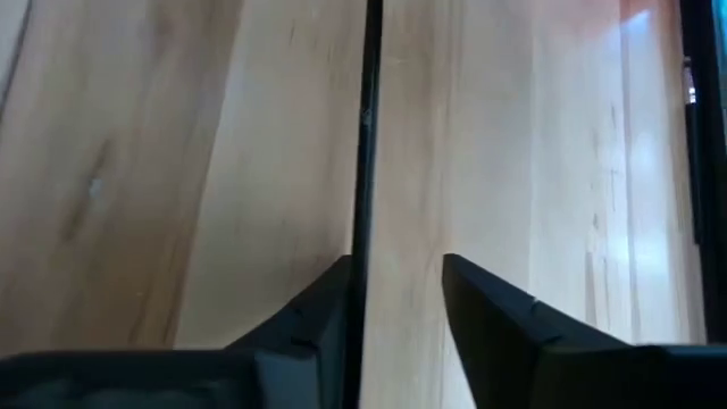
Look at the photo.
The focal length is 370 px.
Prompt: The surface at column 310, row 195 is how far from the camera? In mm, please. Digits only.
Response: 114

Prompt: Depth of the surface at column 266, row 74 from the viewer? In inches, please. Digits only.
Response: 4.4

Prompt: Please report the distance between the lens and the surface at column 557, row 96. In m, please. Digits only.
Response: 0.190

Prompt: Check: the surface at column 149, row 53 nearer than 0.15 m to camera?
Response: yes

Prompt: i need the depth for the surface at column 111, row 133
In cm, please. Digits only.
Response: 8.9

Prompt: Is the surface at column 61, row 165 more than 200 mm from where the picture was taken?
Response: no

